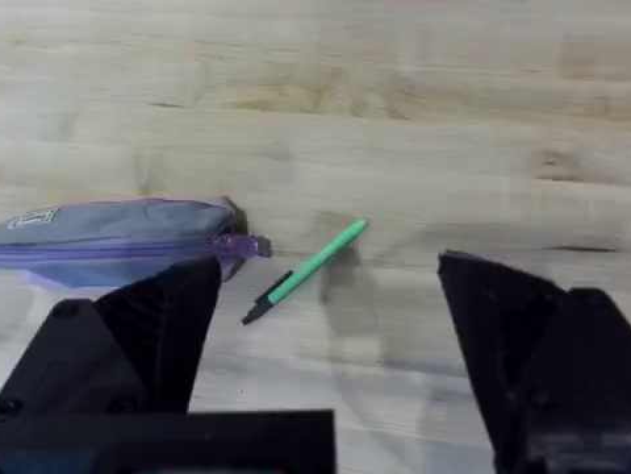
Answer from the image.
Question: What distance is the surface at (x=342, y=169) from the camera at? Report lengths in metres.
Answer: 0.443 metres

Question: Which is closer: the surface at (x=55, y=36), the surface at (x=437, y=340)?
Answer: The surface at (x=437, y=340)

Question: distance camera the surface at (x=279, y=194)
Report lengths in metres.
Answer: 0.451 metres

